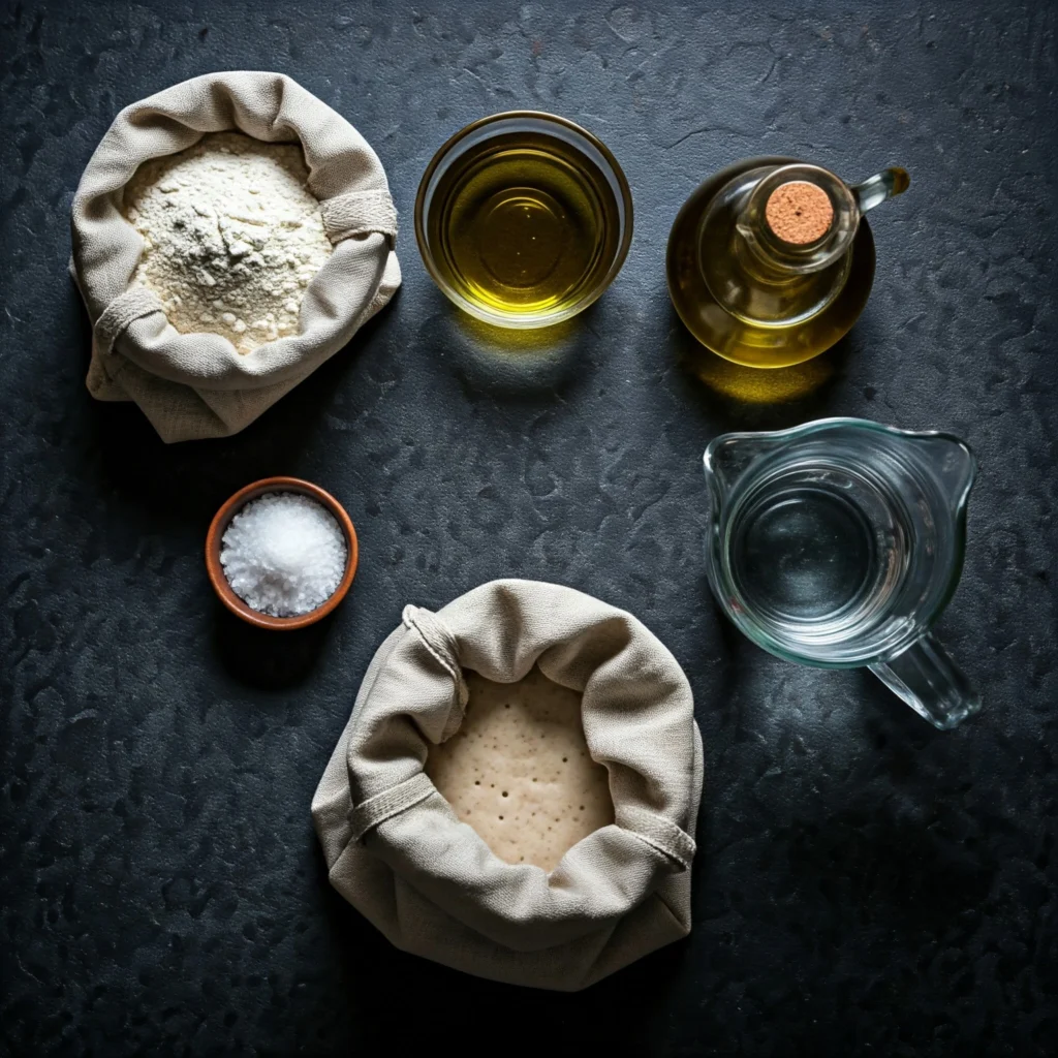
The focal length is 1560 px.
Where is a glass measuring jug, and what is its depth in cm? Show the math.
Location: (844, 550)
Edge pixels: (749, 434), (975, 711)
Size in the image = sqrt((975 - 749)**2 + (711 - 434)**2) = 357 px
True size ~ 14.6 cm
Depth = focal length * true size / size in the image = 1560 * 14.6 / 357 = 63.8 cm
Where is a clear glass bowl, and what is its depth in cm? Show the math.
Location: (563, 144)
Edge pixels: (414, 206), (630, 216)
Size in the image = sqrt((630 - 414)**2 + (216 - 206)**2) = 216 px
True size ~ 9.2 cm
Depth = focal length * true size / size in the image = 1560 * 9.2 / 216 = 66.4 cm
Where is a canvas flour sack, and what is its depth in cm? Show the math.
Location: (211, 360)
Edge pixels: (147, 416), (309, 93)
Size in the image = sqrt((309 - 147)**2 + (416 - 93)**2) = 361 px
True size ~ 15.1 cm
Depth = focal length * true size / size in the image = 1560 * 15.1 / 361 = 65.3 cm
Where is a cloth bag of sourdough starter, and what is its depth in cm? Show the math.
Location: (452, 860)
Edge pixels: (516, 580), (519, 983)
Size in the image = sqrt((519 - 516)**2 + (983 - 580)**2) = 403 px
True size ~ 16.5 cm
Depth = focal length * true size / size in the image = 1560 * 16.5 / 403 = 63.9 cm
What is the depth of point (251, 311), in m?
0.650
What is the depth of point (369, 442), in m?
0.678
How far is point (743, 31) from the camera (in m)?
0.689
